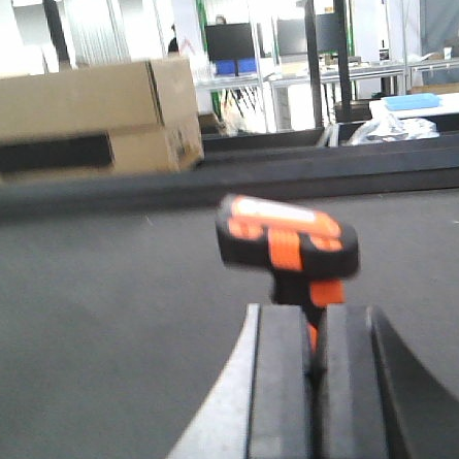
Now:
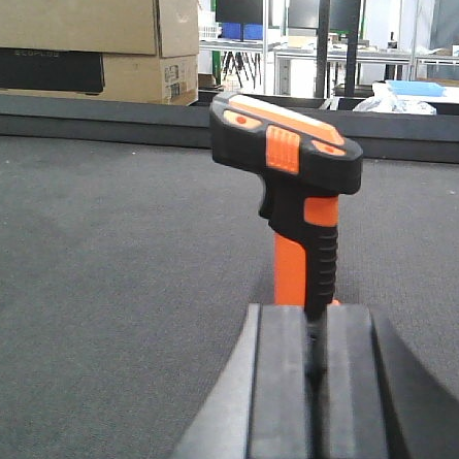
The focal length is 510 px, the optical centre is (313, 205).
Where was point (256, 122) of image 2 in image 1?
[258, 230]
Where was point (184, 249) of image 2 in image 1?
[208, 323]
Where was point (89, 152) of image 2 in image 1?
[108, 227]
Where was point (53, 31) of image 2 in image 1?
[60, 118]
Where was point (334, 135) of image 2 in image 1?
[330, 226]
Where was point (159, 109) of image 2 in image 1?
[168, 177]
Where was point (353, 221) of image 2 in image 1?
[363, 269]
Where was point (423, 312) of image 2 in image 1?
[437, 362]
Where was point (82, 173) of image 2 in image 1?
[104, 252]
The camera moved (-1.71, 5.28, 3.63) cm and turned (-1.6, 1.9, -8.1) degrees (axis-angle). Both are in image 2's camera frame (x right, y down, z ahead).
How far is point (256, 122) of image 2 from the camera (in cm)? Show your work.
Match in image 1: (258, 230)
Lens distortion: small
Without the rotation = (258, 230) rotated by (1.6, -1.9, 8.1) degrees = (239, 207)
Shift in y = 207 − 122 = 85 px
Pixels from centre = 207 − 205 = 2 px
Depth = (focal length × move down − pixels from centre × move ahead) ÷ shift = (510 × 5.28 − 2 × 3.63) ÷ 85 = (2692.8 − 7.26) ÷ 85 = 2685.54 ÷ 85 = 31.6 cm
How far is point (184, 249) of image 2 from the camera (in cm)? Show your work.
Match in image 1: (208, 323)
Lens distortion: small
Without the rotation = (208, 323) rotated by (1.6, -1.9, 8.1) degrees = (176, 292)
Shift in y = 292 − 249 = 43 px
Pixels from centre = 292 − 205 = 87 px
Depth = (focal length × move down − pixels from centre × move ahead) ÷ shift = (510 × 5.28 − 87 × 3.63) ÷ 43 = (2692.8 − 315.81) ÷ 43 = 2376.99 ÷ 43 = 55.3 cm
